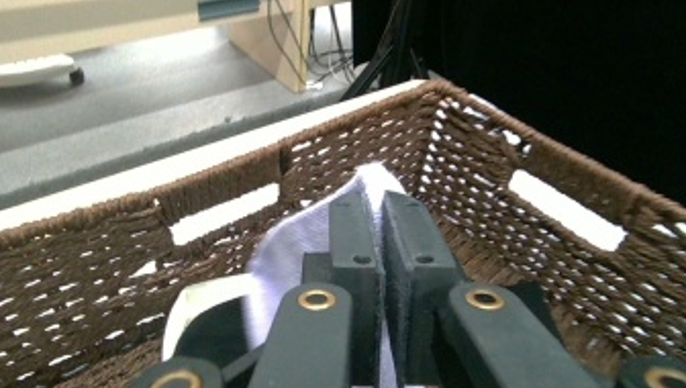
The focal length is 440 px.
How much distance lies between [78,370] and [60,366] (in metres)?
0.011

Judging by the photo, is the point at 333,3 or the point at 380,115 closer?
the point at 380,115

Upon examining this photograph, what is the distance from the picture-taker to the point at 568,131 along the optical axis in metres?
1.333

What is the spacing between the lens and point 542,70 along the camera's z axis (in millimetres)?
1342

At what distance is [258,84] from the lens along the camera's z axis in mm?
1845

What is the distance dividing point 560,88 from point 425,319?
1.418 m

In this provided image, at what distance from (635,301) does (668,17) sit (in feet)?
3.487

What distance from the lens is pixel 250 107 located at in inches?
67.17

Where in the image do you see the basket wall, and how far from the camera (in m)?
[47,266], 0.223 m

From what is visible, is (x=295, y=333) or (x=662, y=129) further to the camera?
(x=662, y=129)

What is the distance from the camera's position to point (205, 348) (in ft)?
0.859

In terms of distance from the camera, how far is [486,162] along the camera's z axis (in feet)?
1.126

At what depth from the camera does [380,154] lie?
1.157ft

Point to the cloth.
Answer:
(280, 258)

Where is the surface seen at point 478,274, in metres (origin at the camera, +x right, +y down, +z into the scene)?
(0.107, 0.064, 0.352)

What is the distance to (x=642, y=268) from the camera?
0.916ft

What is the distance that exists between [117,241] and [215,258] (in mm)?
66

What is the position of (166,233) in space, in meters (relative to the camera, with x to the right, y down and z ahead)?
(-0.105, 0.024, 0.259)

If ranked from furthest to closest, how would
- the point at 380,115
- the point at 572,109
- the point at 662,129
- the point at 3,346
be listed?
1. the point at 572,109
2. the point at 662,129
3. the point at 380,115
4. the point at 3,346
